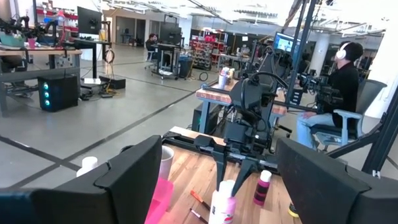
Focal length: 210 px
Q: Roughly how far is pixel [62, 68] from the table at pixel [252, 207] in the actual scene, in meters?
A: 3.73 meters
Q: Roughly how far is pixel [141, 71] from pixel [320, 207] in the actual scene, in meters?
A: 6.46 meters
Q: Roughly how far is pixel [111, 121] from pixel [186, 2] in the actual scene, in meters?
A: 3.63 meters
